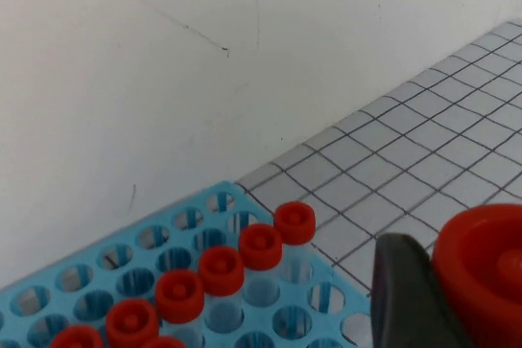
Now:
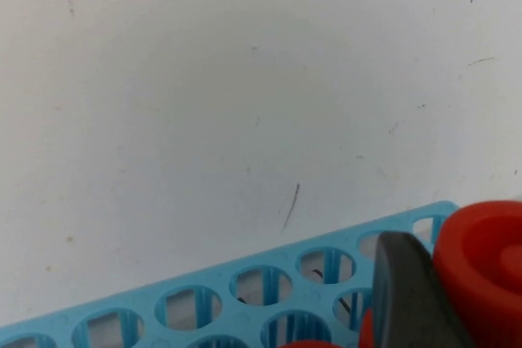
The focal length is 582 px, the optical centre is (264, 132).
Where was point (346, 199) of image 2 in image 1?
[168, 185]
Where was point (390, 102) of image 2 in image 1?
[185, 124]
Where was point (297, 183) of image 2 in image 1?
[132, 185]
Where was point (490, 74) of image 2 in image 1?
[250, 91]
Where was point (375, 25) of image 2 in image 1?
[166, 86]
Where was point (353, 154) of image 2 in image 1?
[167, 159]
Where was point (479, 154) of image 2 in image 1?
[253, 136]
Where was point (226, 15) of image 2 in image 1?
[66, 108]
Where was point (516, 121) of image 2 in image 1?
[274, 111]
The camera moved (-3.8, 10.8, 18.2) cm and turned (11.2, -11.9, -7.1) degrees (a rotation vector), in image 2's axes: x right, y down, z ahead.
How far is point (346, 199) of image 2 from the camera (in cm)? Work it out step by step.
Same point in image 1: (168, 185)
Lens distortion: small
Without the rotation = (168, 185) rotated by (-11.2, 11.9, 7.1) degrees = (275, 297)
Disparity in y = 297 − 199 = 98 px
Pixels from centre = 297 − 132 = 165 px
Depth = (focal length × move down − pixels from centre × move ahead) / disparity = (582 × 10.8 − 165 × 18.2) / 98 = (6285.6 − 3003) / 98 = 3282.6 / 98 = 33.5 cm
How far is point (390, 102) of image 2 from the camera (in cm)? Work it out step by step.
Same point in image 1: (185, 124)
Lens distortion: small
Without the rotation = (185, 124) rotated by (-11.2, 11.9, 7.1) degrees = (301, 236)
Disparity in y = 236 − 102 = 134 px
Pixels from centre = 236 − 132 = 104 px
Depth = (focal length × move down − pixels from centre × move ahead) / disparity = (582 × 10.8 − 104 × 18.2) / 134 = (6285.6 − 1892.8) / 134 = 4392.8 / 134 = 32.8 cm
